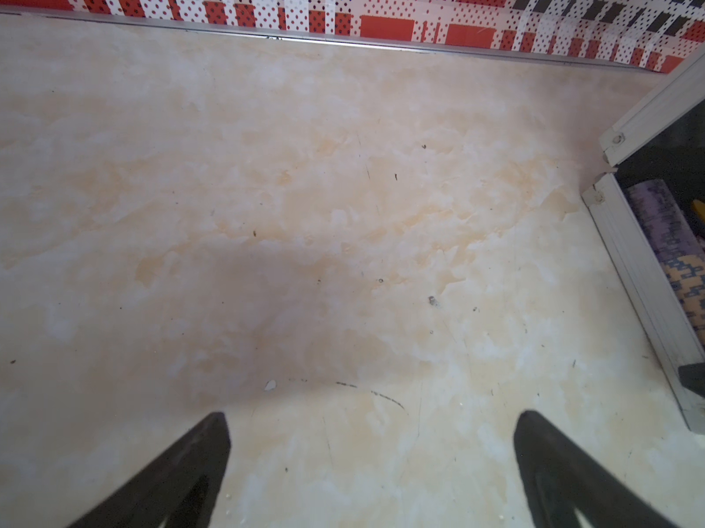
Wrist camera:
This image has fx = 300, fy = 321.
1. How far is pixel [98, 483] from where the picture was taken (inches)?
It's 6 in away.
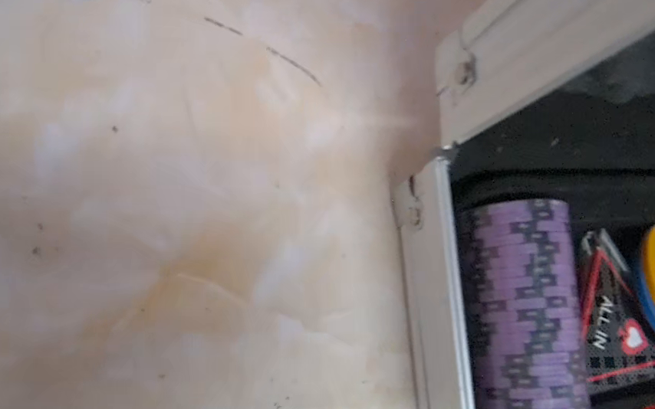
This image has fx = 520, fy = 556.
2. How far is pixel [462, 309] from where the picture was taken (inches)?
It's 7 in away.
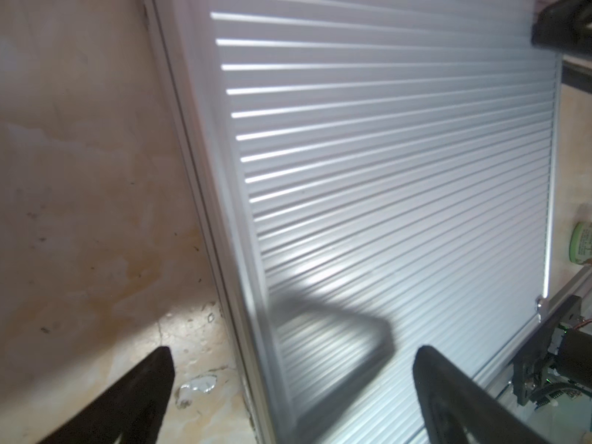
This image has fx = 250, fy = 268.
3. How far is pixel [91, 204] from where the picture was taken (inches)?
It's 4 in away.
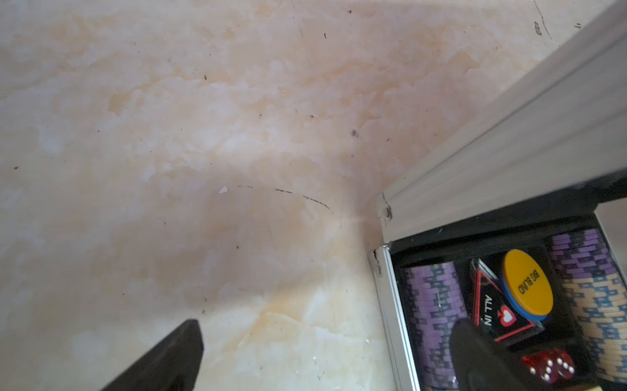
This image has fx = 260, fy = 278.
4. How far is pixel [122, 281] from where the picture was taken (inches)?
It's 7 in away.
